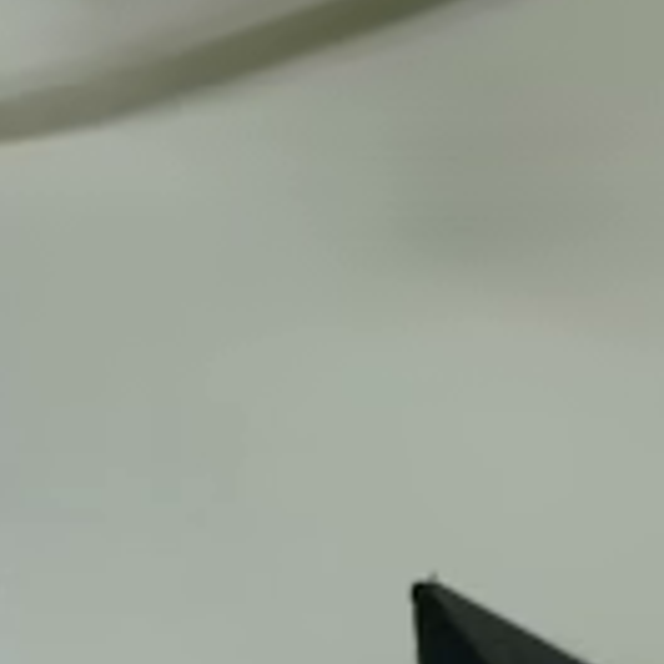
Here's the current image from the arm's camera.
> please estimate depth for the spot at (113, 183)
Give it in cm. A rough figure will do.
25 cm
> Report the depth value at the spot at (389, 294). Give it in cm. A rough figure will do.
23 cm
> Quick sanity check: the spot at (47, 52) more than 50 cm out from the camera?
No
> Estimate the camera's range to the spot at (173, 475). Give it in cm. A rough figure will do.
27 cm
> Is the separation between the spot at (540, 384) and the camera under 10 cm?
No
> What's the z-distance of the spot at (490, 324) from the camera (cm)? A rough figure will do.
22 cm
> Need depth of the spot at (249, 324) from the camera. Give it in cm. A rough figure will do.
25 cm
